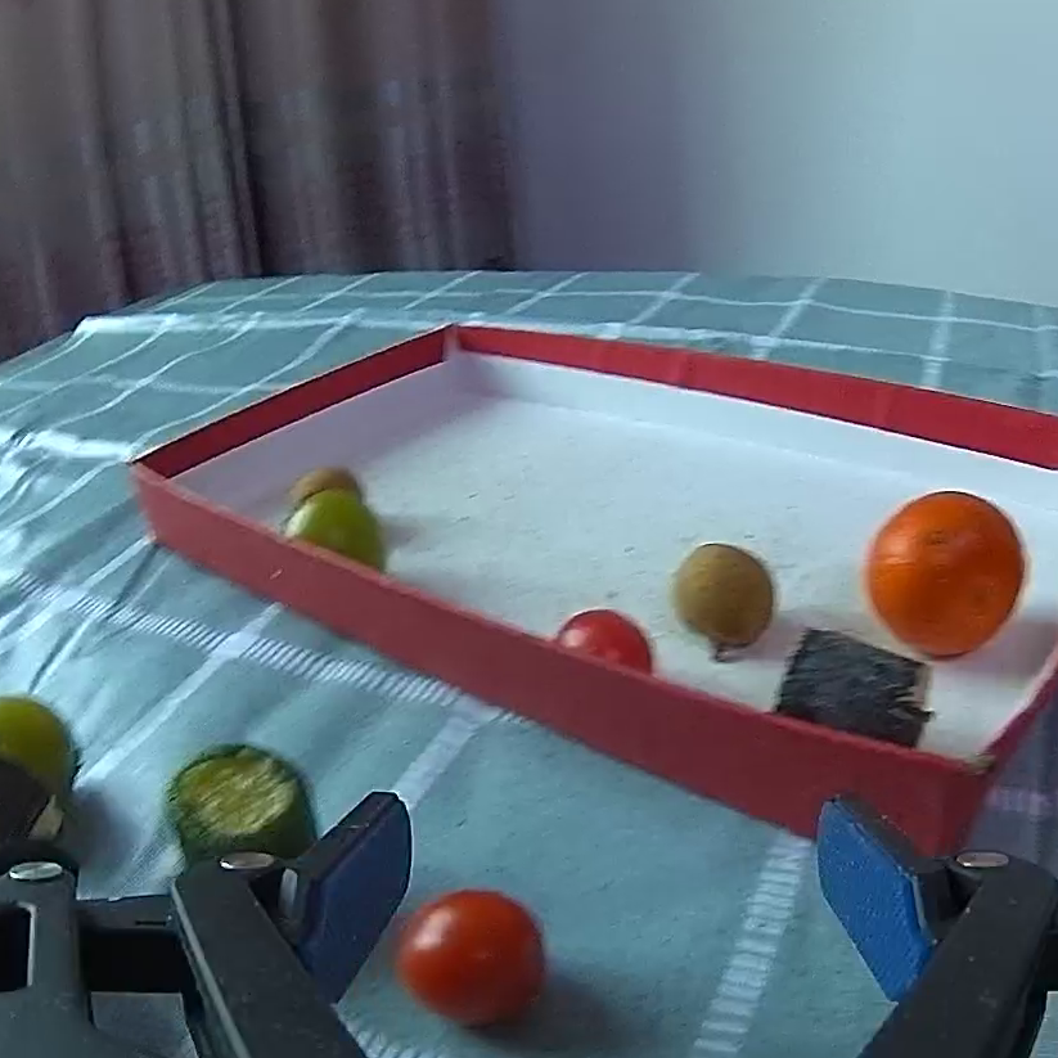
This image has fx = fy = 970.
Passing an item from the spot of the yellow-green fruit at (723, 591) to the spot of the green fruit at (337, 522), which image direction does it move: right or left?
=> left
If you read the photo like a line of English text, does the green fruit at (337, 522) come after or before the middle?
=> before
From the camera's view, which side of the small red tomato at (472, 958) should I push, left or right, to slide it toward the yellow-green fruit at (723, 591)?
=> left
